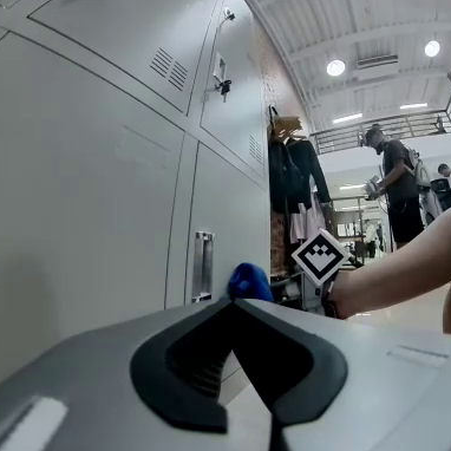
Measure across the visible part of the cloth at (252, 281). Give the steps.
Real size ≈ 6.8 cm
Edges: (229, 280), (268, 282)
Size in pixels = √((268 - 229)² + (282 - 280)²) = 39 px
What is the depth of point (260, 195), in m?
0.46
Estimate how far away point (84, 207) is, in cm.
13.8
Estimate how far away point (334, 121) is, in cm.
396.3
